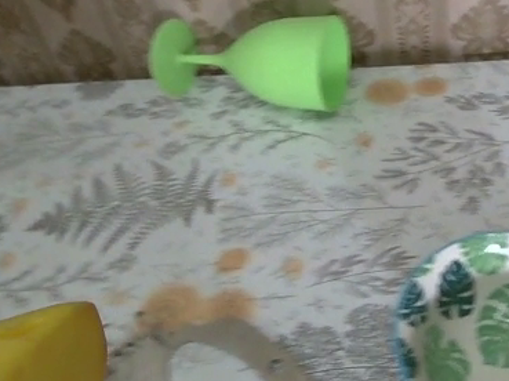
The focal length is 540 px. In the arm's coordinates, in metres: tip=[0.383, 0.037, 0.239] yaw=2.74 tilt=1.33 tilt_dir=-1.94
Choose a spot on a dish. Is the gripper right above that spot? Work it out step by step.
Dish: at (504, 349)
Spot straight below the gripper: below the image
Error right in the image: about 0.067 m
Error up in the image: about 0.101 m
Image right, in the arm's axes = (cos(yaw), sin(yaw)) = (cos(2.74), sin(2.74)) = (-0.920, 0.391)
Image up, in the arm's axes = (-sin(yaw), cos(yaw)) = (-0.391, -0.920)
Move = error right * image right + error up * image up = 0.067 * (-0.920, 0.391) + 0.101 * (-0.391, -0.920) = (-0.101, -0.067) m
Goal = tip + move = (0.383, 0.037) + (-0.101, -0.067) = (0.282, -0.030) m
Length of the move = sqrt((-0.101)^2 + (-0.067)^2) = 0.121 m
Lined up (within 0.02 m)? 0.121 >= 0.02, so no
